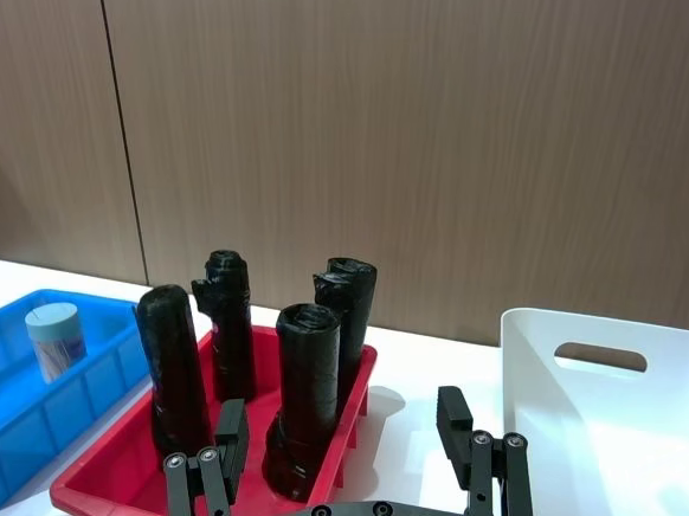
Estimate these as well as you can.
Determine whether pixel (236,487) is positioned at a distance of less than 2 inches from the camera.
no

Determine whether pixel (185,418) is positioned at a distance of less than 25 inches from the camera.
yes

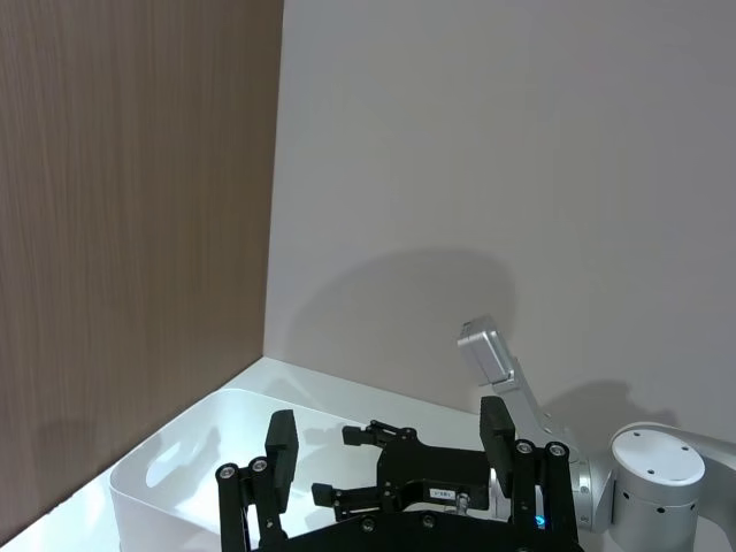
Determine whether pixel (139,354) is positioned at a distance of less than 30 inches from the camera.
yes

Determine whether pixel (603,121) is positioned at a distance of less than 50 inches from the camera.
yes

